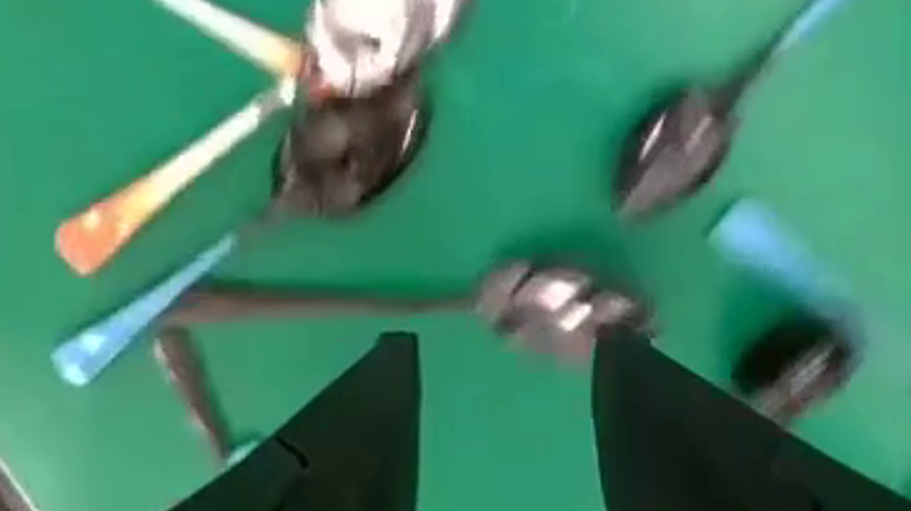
Picture a shutter sliding down over the image from the top. Which gets covered first: the light-blue-handled spoon at (679,141) or the orange handle at (96,231)? -> the light-blue-handled spoon
Hauling the light-blue-handled spoon at (679,141) over to the orange handle at (96,231), which side of the light-blue-handled spoon at (679,141) is the leading side, right or left? -> left
Which way, rightward or leftward in the camera's view, must the orange handle at (96,231) be slid to knock into the light-blue-handled spoon at (679,141)? -> rightward
